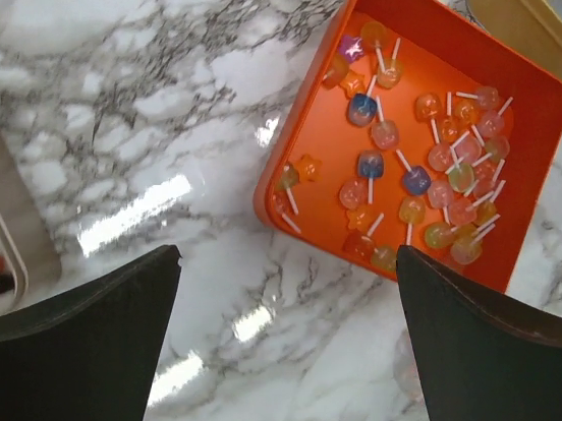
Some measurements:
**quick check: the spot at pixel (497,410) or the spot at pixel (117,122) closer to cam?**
The spot at pixel (497,410)

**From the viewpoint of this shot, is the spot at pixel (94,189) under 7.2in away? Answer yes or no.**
No

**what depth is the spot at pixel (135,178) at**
10.9in

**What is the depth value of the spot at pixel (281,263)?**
11.7in

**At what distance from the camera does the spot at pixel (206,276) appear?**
11.3in

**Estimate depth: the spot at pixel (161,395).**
11.1in

